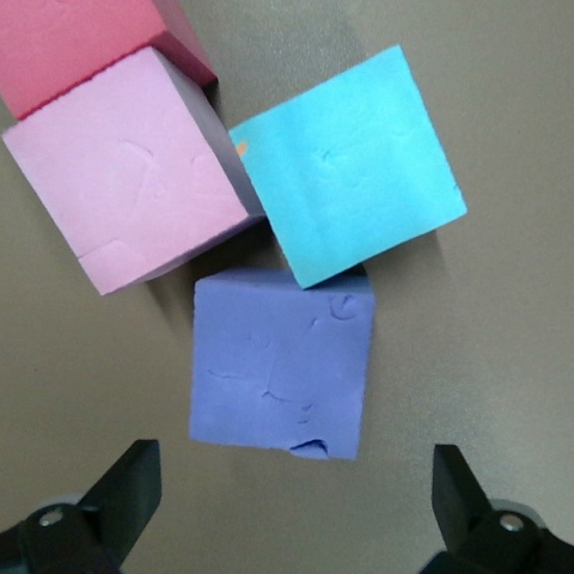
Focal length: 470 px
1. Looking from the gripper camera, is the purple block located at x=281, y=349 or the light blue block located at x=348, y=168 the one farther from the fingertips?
The light blue block.
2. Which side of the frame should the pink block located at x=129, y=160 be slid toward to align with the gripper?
Right.
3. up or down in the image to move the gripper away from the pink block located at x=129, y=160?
Down.
